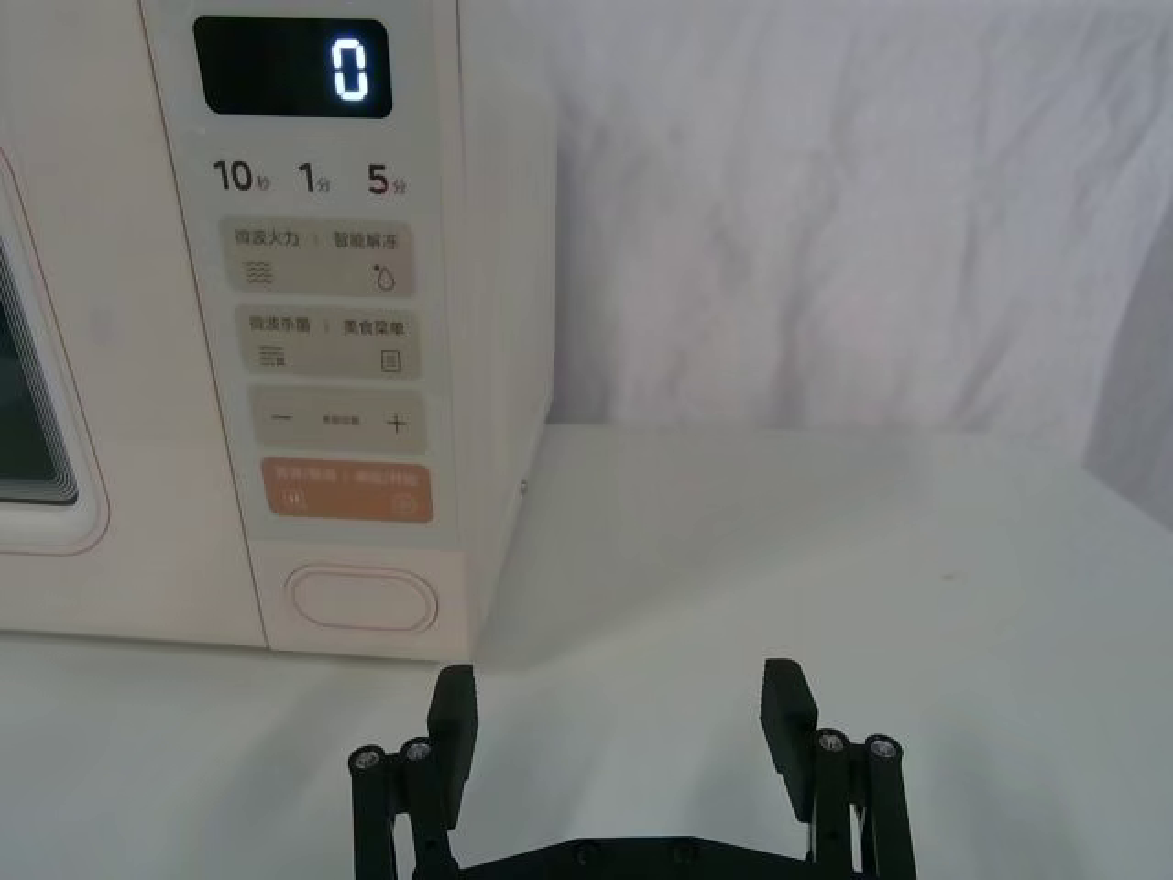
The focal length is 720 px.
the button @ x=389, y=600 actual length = 2.2 inches
